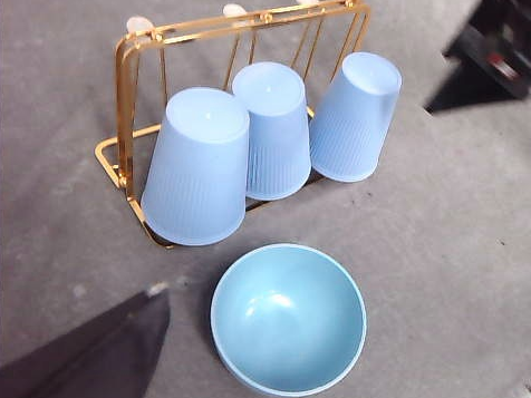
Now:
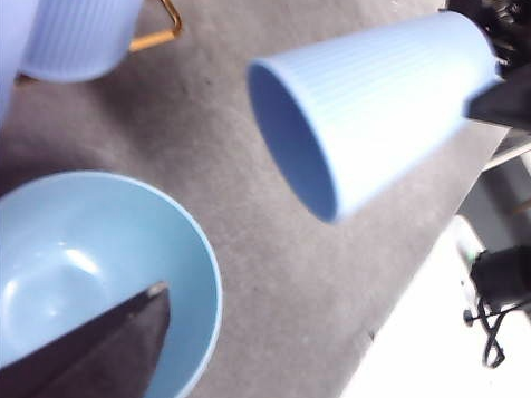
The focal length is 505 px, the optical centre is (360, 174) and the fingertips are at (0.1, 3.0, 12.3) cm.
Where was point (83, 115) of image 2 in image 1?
[290, 223]
